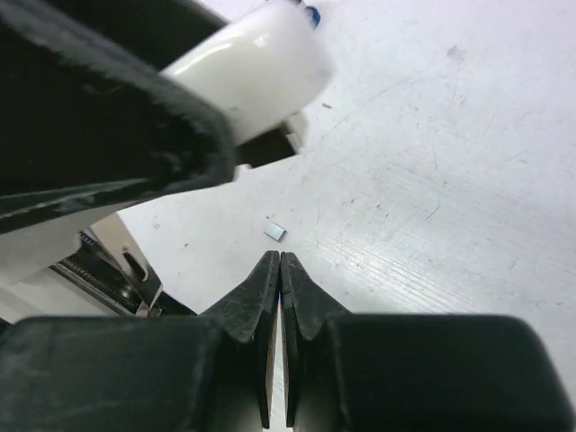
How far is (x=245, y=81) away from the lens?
2.23 inches

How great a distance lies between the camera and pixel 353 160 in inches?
13.15

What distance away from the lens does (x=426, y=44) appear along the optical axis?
34.7 cm

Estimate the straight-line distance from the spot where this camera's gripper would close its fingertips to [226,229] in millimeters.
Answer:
223

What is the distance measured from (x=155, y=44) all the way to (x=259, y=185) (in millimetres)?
286

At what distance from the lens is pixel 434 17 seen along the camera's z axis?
1.162 ft

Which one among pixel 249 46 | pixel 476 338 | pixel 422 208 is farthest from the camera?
pixel 422 208

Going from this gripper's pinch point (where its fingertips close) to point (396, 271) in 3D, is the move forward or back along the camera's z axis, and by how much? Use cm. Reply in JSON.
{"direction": "forward", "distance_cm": 13.4}

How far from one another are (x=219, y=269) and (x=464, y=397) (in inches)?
13.13

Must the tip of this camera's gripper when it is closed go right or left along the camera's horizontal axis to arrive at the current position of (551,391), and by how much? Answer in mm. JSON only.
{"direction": "right", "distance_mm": 25}

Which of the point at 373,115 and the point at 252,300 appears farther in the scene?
the point at 373,115

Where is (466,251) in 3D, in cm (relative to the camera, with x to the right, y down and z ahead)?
(13.7, 2.8, 26.8)

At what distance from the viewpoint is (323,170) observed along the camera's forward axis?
0.34 meters

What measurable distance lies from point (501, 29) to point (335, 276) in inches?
10.72

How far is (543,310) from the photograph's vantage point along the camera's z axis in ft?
0.78

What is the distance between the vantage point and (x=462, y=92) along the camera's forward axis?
0.32m

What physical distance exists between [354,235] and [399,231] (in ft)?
0.12

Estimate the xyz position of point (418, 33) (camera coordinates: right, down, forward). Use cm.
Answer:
(13.4, -18.3, 35.5)

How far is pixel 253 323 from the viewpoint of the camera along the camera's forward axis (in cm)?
7.4

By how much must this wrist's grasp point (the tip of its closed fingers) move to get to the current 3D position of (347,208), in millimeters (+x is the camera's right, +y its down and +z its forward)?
(58, -25, 170)

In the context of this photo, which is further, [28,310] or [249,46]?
[28,310]

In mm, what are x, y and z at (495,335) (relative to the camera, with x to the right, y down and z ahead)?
(20, 11, 33)

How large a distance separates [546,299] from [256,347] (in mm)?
253

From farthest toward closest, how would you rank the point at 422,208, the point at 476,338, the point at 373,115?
the point at 373,115, the point at 422,208, the point at 476,338

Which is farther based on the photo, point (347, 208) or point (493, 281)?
point (347, 208)

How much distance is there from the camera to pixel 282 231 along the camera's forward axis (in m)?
0.33

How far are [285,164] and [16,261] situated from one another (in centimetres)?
29.2
